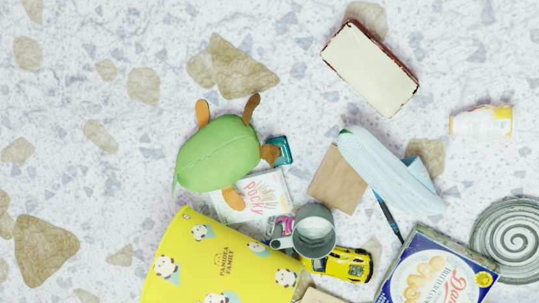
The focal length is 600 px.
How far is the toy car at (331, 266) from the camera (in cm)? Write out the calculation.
Endpoints: (299, 259), (373, 267)
Real span ≈ 15.0 cm
Span in the image = √((373 - 299)² + (267 - 259)²) = 74 px
Distance = focal length × real span / span in the image = 600 × 15.0 / 74 = 121.6 cm
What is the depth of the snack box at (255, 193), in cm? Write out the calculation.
Endpoints: (213, 207), (287, 188)
Real span ≈ 15.0 cm
Span in the image = √((287 - 213)² + (207 - 188)²) = 76 px
Distance = focal length × real span / span in the image = 600 × 15.0 / 76 = 118.4 cm
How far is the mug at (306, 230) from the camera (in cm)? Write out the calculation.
Endpoints: (269, 242), (336, 241)
Real span ≈ 12.6 cm
Span in the image = √((336 - 269)² + (242 - 241)²) = 67 px
Distance = focal length × real span / span in the image = 600 × 12.6 / 67 = 112.8 cm
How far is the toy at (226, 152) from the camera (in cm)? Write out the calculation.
Endpoints: (258, 93), (224, 200)
Real span ≈ 20.9 cm
Span in the image = √((258 - 224)² + (200 - 93)²) = 112 px
Distance = focal length × real span / span in the image = 600 × 20.9 / 112 = 112.0 cm
